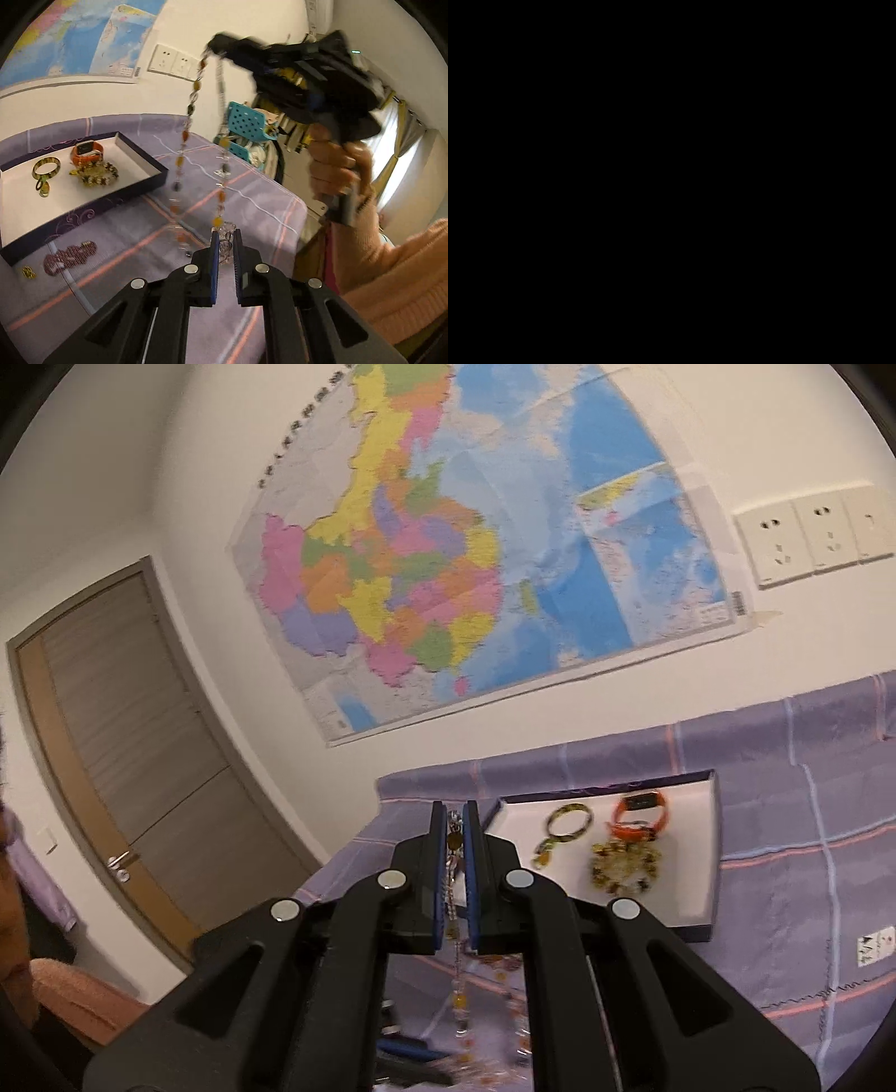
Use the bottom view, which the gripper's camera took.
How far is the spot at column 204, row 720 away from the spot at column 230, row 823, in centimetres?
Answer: roughly 48.7 centimetres
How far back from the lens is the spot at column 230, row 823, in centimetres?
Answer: 129.8 centimetres, roughly.
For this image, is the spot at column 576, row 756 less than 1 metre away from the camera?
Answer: yes
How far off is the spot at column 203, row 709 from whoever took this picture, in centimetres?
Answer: Roughly 127.3 centimetres.
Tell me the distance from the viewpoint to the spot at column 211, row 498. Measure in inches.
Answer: It's 26.1 inches away.
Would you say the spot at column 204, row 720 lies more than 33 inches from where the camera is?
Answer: yes
